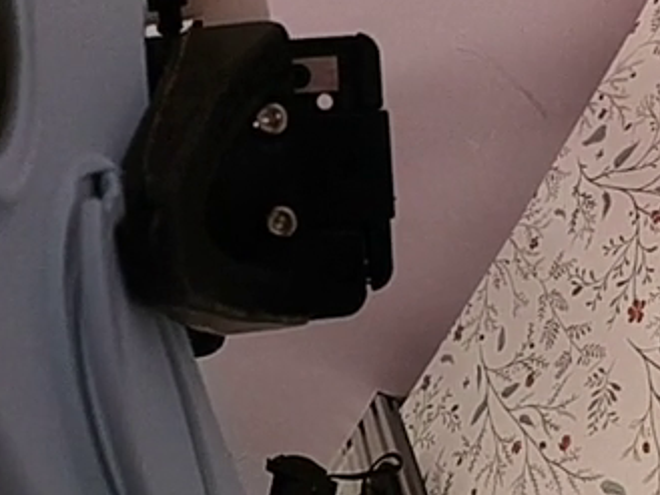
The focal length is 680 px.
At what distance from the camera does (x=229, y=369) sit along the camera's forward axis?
76.8 cm

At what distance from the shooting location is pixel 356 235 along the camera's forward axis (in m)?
0.154

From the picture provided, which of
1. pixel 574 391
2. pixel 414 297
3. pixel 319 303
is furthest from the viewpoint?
pixel 414 297

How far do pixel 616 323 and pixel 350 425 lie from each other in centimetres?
43.1

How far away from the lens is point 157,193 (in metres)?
0.078

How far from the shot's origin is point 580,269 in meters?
0.523

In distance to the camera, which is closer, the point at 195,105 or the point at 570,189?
the point at 195,105

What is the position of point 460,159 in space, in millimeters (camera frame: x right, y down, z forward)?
(136, -94, 709)

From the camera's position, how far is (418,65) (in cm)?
67.3

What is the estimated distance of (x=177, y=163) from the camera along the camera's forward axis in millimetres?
83

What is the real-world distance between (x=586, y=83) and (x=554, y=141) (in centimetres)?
7.4

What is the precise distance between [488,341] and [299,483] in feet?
0.700

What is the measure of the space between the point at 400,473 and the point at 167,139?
1.967 ft

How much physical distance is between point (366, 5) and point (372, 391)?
436 mm

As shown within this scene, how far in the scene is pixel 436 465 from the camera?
1.935 ft

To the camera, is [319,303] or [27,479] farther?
[319,303]

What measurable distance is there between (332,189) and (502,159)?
1.957 feet

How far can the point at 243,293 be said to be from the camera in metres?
0.100

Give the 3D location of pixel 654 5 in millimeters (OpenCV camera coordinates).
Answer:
(304, -236, 574)

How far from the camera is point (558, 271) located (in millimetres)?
551

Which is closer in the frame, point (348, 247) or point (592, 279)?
point (348, 247)

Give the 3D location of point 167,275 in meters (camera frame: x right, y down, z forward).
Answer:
(-0.018, 0.003, 0.076)

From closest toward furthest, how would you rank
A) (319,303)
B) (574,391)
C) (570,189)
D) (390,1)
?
(319,303) → (574,391) → (570,189) → (390,1)
